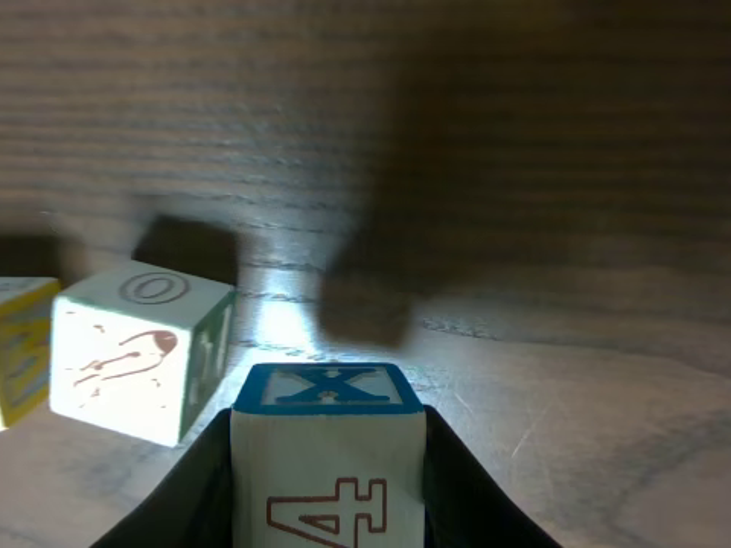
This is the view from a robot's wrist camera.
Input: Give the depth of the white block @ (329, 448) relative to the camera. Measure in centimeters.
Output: 7.7 cm
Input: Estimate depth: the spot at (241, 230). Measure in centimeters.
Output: 12.1 cm
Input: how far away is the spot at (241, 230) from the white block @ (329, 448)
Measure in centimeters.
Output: 6.4 cm
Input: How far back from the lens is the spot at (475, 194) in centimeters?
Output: 11.5 cm
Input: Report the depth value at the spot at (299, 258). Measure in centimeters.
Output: 12.2 cm
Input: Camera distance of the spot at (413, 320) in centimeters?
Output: 12.4 cm
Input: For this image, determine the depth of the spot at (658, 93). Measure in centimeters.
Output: 10.7 cm
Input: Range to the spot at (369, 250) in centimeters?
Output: 12.0 cm
